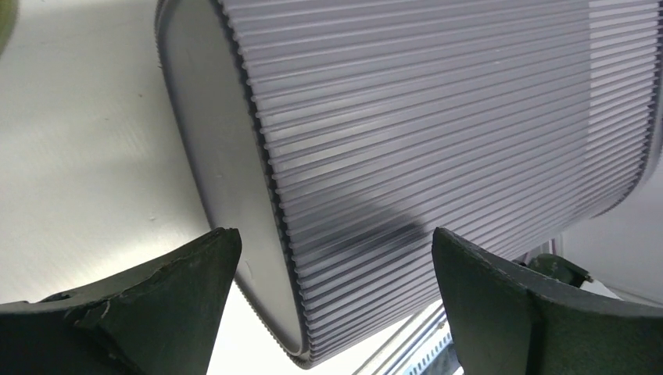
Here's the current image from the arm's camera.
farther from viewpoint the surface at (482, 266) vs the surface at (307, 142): the surface at (307, 142)
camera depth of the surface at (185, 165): 0.281 meters
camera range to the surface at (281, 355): 0.382 meters
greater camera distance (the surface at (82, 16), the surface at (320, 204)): the surface at (82, 16)
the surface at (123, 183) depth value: 0.258 meters
